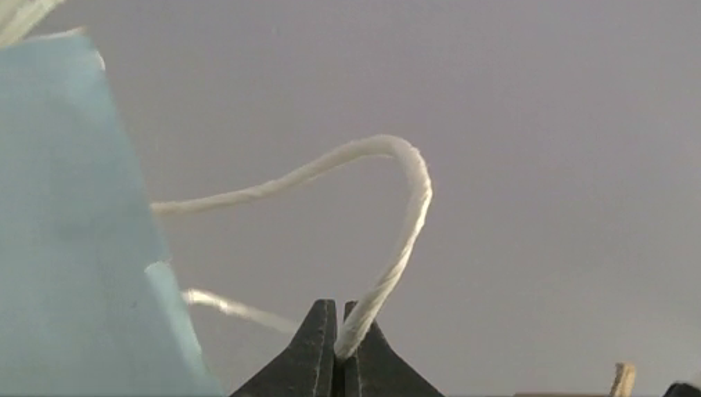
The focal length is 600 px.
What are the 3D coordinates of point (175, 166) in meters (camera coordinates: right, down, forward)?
(-0.194, -0.035, 0.662)

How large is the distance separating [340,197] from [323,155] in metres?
0.051

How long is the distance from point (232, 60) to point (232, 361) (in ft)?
1.173

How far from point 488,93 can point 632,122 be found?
162 mm

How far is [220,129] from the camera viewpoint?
65.3 centimetres

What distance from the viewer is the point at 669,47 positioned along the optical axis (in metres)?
0.631

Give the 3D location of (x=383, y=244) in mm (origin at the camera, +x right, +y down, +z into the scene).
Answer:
(38, 53, 686)

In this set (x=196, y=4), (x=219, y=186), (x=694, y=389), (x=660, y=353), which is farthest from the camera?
(x=660, y=353)

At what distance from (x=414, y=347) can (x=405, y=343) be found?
13mm

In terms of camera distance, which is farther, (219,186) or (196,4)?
(219,186)

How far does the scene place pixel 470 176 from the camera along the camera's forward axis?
0.665 meters

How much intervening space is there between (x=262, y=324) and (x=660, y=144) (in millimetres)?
493

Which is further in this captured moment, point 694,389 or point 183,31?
point 183,31

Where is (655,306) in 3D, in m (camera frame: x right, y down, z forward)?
(0.365, 0.129, 0.702)

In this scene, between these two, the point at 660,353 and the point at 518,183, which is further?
the point at 660,353

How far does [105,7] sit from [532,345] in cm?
61.1

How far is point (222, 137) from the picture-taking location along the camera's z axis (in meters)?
0.655

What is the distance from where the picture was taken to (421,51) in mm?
634

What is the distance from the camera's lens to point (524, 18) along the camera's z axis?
62.5 cm

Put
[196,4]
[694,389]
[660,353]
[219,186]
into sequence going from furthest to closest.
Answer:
[660,353], [219,186], [196,4], [694,389]

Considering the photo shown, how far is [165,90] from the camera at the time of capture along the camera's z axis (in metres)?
0.642

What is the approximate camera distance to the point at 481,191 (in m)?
0.669

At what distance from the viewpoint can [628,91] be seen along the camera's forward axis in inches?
25.28
